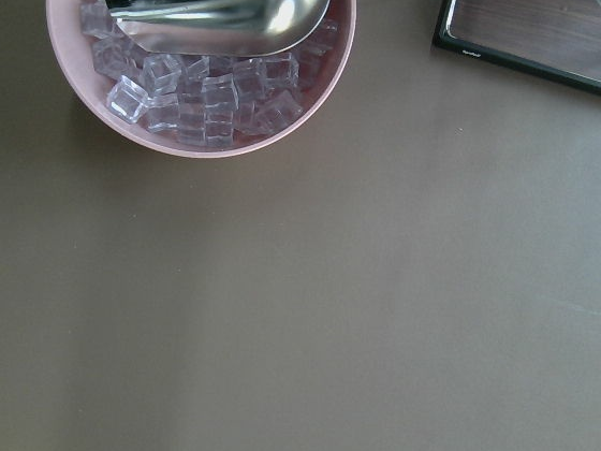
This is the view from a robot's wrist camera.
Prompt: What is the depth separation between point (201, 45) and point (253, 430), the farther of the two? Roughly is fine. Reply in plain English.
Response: The depth offset of point (253, 430) relative to point (201, 45) is 8 cm.

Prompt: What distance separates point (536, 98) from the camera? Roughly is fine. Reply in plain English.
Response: From the viewpoint of this photo, point (536, 98) is 43 cm away.

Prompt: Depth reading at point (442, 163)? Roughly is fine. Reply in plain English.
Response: Point (442, 163) has a depth from the camera of 42 cm.

